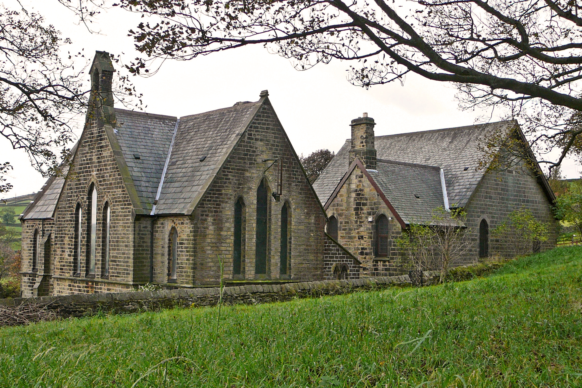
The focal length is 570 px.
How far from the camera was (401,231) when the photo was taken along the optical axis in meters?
26.5

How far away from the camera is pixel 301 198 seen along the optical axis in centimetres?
2428

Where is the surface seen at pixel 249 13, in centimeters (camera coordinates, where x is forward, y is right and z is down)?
(962, -69, -304)

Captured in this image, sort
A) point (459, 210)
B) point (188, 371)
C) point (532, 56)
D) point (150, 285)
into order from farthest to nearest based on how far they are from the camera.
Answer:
1. point (459, 210)
2. point (150, 285)
3. point (532, 56)
4. point (188, 371)

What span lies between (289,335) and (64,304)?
340 inches

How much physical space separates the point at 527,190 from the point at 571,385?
96.6ft

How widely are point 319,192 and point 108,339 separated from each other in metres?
25.0

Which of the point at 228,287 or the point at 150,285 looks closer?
the point at 228,287

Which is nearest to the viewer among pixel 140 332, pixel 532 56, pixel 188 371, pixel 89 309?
pixel 188 371

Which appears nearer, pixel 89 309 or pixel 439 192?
pixel 89 309

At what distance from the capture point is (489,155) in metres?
14.1

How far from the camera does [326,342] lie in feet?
22.1

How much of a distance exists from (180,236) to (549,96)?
597 inches

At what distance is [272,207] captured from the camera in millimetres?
23438

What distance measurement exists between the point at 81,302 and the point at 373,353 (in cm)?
996

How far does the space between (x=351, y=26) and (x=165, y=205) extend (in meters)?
14.5

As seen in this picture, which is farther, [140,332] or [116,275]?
[116,275]

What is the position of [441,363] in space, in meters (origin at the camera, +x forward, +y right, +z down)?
(6.06, 1.59, 1.80)

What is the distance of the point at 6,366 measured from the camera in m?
5.95

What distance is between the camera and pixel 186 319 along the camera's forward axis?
1056 cm

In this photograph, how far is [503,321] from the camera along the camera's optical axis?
812cm

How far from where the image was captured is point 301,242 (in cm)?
2403

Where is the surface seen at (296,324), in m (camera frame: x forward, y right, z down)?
(8.39, 0.09, 1.91)
